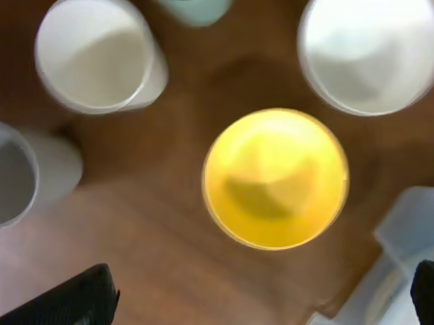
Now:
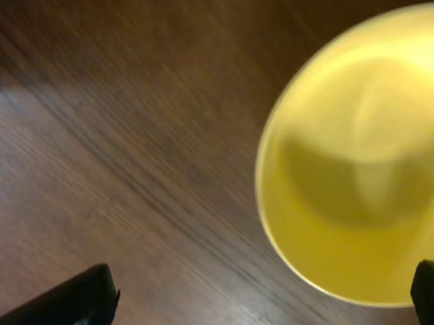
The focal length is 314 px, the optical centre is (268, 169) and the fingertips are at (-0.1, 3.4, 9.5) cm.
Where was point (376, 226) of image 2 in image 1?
[286, 213]
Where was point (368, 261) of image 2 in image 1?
[280, 229]
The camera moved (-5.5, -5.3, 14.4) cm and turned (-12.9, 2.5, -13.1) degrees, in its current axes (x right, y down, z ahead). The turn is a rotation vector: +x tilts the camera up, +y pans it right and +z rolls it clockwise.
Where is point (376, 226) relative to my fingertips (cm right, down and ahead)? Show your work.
In image 1: (286, 213)
Lens distortion: small
Without the rotation = (286, 213) rotated by (12.9, -2.5, 13.1) degrees = (270, 144)
Parallax in x = 270 - 376 = -106 px
Pixels from centre = 270 - 268 = 2 px
Depth = (focal length * move right - pixels from centre * move ahead) / parallax = (314 * (-5.5) - 2 * 14.4) / (-106) = (-1727 - 28.8) / (-106) = -1755.8 / (-106) = 16.6 cm
Right of the camera = (x - centre x) * depth / focal length = (376 - 268) * 16.6 / 314 = 5.7 cm
Down from the camera = (y - centre y) * depth / focal length = (226 - 169) * 16.6 / 314 = 3.0 cm
Offset = (right, down, depth) - fingertips = (5.7, 3.0, 16.6) - (-0.1, 3.4, 9.5) = (5.8, -0.4, 7.1) cm
Between the fingers? no
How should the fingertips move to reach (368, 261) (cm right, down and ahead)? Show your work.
In image 1: (280, 229)
Lens distortion: small
Without the rotation = (280, 229) rotated by (12.9, -2.5, 13.1) degrees = (261, 158)
Parallax in x = 261 - 368 = -107 px
Pixels from centre = 261 - 268 = -7 px
Depth = (focal length * move right - pixels from centre * move ahead) / parallax = (314 * (-5.5) - (-7) * 14.4) / (-107) = (-1727 - (-100.8)) / (-107) = -1626.2 / (-107) = 15.2 cm
Right of the camera = (x - centre x) * depth / focal length = (368 - 268) * 15.2 / 314 = 4.8 cm
Down from the camera = (y - centre y) * depth / focal length = (261 - 169) * 15.2 / 314 = 4.5 cm
Offset = (right, down, depth) - fingertips = (4.8, 4.5, 15.2) - (-0.1, 3.4, 9.5) = (4.9, 1.1, 5.7) cm
Between the fingers? no
